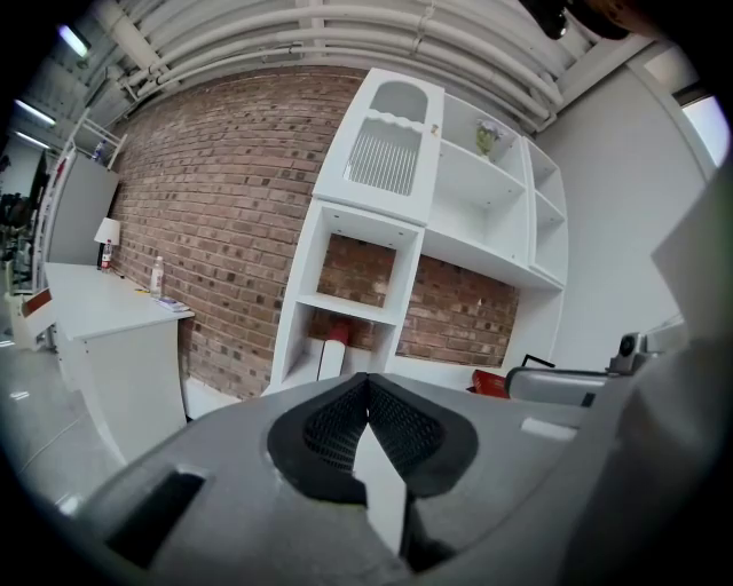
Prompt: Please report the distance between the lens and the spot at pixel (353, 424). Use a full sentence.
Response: In this image, the depth of the spot at pixel (353, 424) is roughly 0.087 meters.

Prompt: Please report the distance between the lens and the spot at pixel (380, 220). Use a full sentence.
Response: In this image, the depth of the spot at pixel (380, 220) is roughly 0.413 meters.

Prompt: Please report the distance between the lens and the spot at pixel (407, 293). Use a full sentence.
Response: In this image, the depth of the spot at pixel (407, 293) is roughly 0.421 meters.

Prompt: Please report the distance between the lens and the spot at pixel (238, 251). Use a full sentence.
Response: In this image, the depth of the spot at pixel (238, 251) is roughly 0.672 meters.

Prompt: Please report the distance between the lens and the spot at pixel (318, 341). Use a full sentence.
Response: In this image, the depth of the spot at pixel (318, 341) is roughly 0.634 meters.

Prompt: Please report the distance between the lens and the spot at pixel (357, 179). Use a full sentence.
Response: In this image, the depth of the spot at pixel (357, 179) is roughly 0.397 meters.

